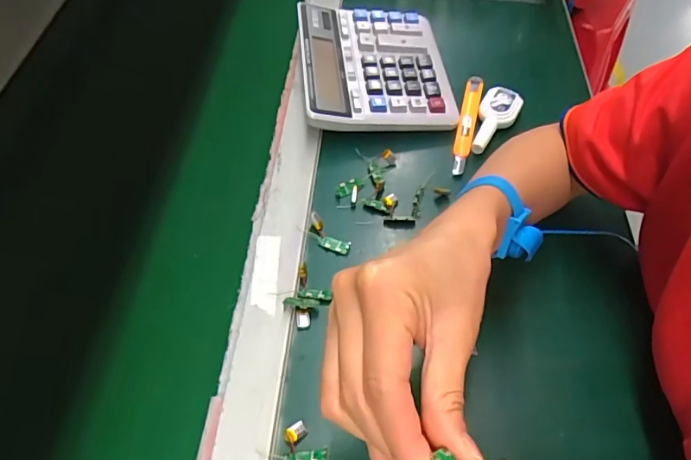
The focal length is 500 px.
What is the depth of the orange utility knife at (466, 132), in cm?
52.8
